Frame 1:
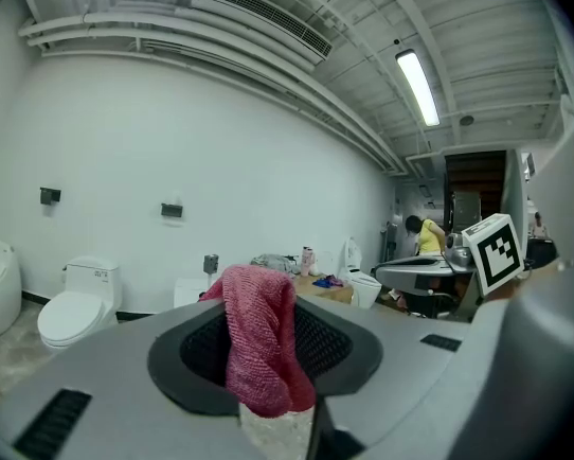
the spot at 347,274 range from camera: 2324mm
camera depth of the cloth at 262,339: 85mm
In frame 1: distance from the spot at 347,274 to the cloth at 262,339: 2492mm
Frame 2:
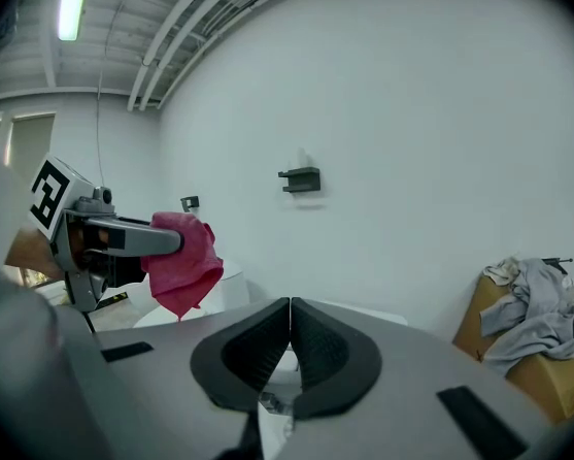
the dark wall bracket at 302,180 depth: 659mm
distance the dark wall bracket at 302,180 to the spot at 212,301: 805mm
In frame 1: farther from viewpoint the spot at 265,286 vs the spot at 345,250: The spot at 345,250
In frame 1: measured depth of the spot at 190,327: 61mm
